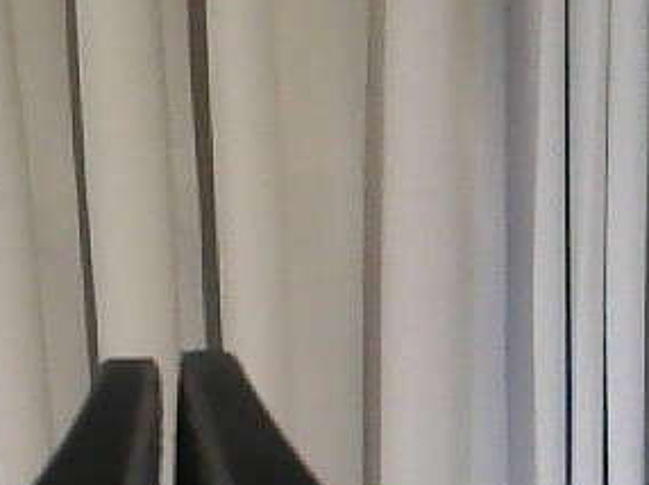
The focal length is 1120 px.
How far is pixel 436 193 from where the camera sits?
39.20 inches

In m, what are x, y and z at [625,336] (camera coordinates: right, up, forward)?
(0.265, -0.082, 1.063)

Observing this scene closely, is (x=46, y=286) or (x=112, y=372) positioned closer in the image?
(x=112, y=372)

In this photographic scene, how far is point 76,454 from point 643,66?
94.6 cm

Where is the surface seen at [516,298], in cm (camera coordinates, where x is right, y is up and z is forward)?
(17.3, -4.9, 106.5)

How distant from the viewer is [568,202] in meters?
1.032

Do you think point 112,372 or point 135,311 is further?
point 135,311

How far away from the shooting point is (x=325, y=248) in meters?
1.017

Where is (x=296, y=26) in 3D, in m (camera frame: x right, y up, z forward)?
(-0.022, 0.183, 0.940)

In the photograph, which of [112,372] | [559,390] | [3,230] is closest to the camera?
[112,372]

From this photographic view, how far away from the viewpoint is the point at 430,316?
1022 mm

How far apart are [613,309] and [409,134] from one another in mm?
248

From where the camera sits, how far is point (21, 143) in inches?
35.24

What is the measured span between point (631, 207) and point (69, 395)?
52.2 centimetres

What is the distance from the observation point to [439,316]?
1.027 meters

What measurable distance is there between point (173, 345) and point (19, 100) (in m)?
0.256

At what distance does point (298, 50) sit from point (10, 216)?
0.280m

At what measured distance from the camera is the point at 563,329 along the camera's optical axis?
1.048 m

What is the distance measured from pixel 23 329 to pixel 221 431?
34.41 inches

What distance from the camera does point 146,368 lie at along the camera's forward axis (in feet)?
0.380

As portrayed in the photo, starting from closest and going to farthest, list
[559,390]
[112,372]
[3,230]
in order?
[112,372]
[3,230]
[559,390]

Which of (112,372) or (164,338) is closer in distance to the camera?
(112,372)

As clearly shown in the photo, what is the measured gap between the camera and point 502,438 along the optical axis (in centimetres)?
111.3
